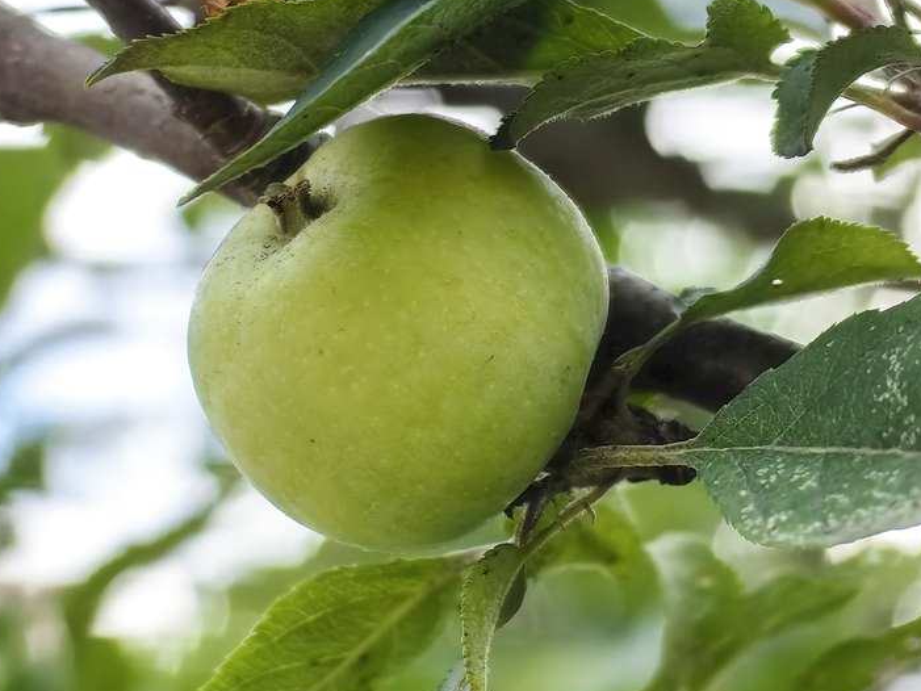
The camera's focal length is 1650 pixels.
- How broad is the green apple near (400, 334) (millimetres)? Reply in plain English.
- The green apple near (400, 334): about 62 mm.
- How far back from the lens is the green apple near (400, 334) (millimetres)? Reply in plain English.
- It's 233 mm away.
